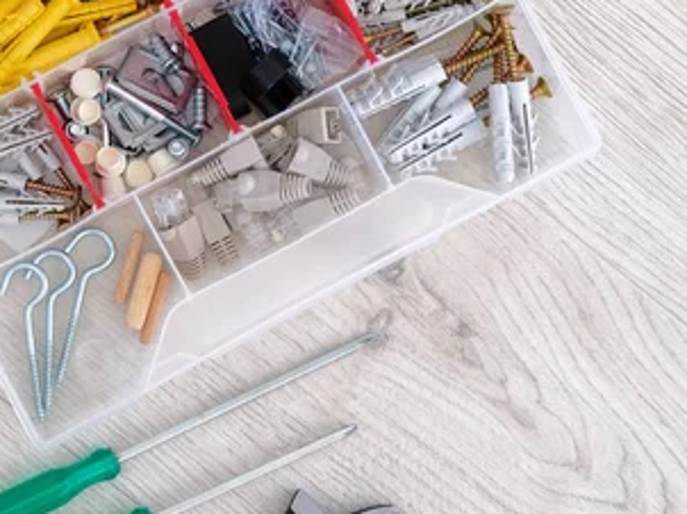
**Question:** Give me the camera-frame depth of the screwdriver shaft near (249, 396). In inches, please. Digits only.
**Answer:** 34.4

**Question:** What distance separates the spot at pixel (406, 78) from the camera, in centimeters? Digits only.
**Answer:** 85.5

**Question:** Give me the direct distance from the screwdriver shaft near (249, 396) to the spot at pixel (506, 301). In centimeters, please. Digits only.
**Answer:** 11.7

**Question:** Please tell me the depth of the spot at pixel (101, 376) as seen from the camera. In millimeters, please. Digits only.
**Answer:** 867

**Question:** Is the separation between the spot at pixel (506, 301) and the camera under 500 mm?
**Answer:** no

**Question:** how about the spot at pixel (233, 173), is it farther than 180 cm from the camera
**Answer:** no

